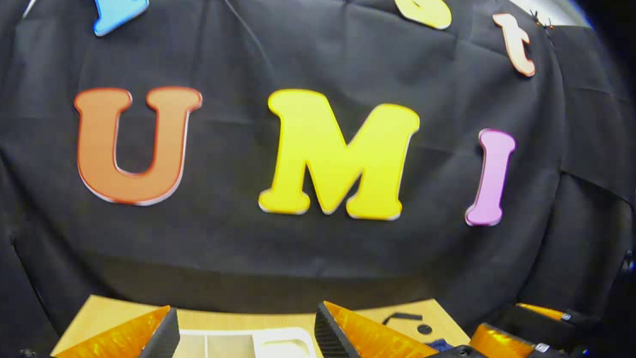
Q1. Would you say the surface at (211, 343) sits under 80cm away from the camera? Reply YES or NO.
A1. YES

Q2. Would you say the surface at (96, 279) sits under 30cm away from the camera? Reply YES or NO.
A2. NO

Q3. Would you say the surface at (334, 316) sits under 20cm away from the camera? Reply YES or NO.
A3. YES

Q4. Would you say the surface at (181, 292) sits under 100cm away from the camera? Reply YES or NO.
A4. YES

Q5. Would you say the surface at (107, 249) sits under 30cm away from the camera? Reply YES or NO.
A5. NO

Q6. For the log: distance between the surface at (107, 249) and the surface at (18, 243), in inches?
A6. 13.6

